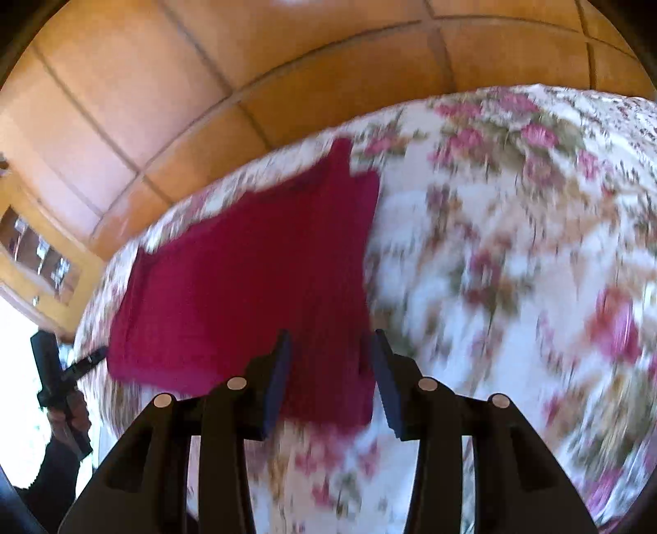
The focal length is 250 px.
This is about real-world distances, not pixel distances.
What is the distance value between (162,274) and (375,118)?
400 millimetres

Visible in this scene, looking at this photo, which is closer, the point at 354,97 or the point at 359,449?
the point at 359,449

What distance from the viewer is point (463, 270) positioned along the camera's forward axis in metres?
0.163

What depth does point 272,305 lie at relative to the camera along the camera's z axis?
0.208 metres

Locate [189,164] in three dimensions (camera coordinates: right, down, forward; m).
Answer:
(-0.349, -0.278, 0.523)

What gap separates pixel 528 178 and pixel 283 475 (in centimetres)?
33.6

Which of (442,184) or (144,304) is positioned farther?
(144,304)

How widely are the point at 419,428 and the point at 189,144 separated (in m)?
0.646

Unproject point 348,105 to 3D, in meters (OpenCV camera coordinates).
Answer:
(0.036, -0.317, 0.395)

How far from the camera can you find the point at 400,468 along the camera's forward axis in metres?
0.114

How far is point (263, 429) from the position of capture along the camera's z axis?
6.3 centimetres

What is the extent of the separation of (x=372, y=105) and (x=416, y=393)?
1.569 ft

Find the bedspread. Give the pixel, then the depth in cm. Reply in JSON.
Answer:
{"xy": [513, 246], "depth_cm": 15.3}

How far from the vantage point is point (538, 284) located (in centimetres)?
13.0

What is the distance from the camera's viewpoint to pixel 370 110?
0.399 metres

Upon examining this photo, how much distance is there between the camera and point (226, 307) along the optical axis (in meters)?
0.231

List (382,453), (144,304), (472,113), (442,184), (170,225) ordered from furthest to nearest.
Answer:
(170,225) > (144,304) > (472,113) > (442,184) > (382,453)

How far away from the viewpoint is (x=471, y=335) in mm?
139
